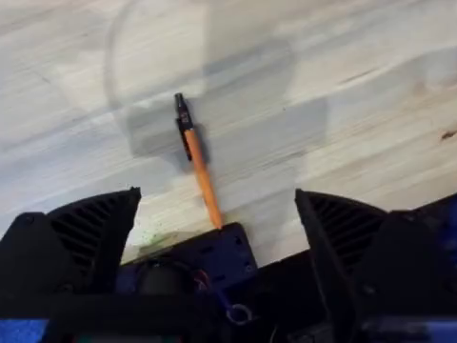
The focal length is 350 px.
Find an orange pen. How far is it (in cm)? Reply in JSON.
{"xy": [185, 120], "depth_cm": 32.5}
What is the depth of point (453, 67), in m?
0.360
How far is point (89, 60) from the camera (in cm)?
30.3
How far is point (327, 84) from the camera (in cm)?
34.5
